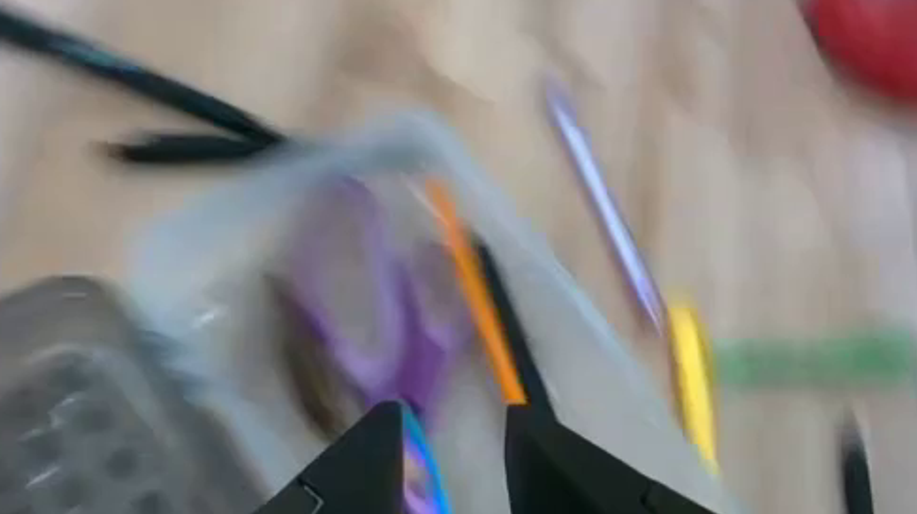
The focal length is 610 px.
How far is the orange pen at (475, 316) beyond where the jaws currently end, along the gripper axis? Measure in inches. Return JSON.

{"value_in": 5.6}

Relative to the gripper, how far over to the left or right is the orange pen at (475, 316)? Measure in inches. Return JSON. Count right as positive.

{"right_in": 0.8}

